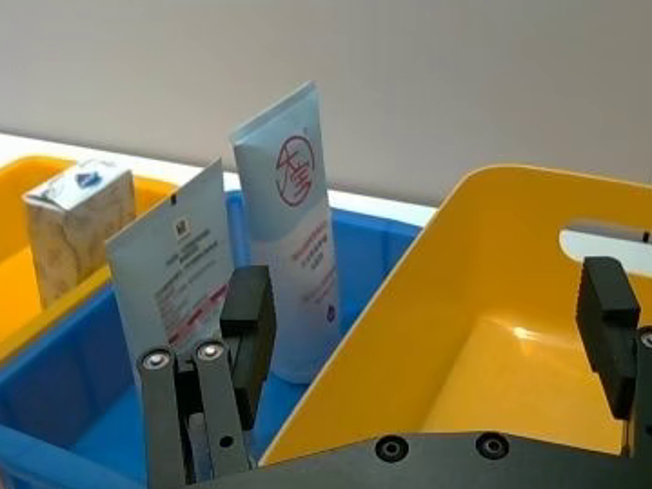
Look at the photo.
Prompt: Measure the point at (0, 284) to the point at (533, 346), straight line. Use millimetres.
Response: about 391 mm

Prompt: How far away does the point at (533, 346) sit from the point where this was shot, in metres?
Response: about 0.470 m

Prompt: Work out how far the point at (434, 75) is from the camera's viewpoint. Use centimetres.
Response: about 58.7 cm

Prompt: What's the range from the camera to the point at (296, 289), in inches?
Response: about 16.0 in

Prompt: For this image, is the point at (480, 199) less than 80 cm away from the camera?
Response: yep

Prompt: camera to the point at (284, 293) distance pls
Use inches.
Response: about 15.9 in

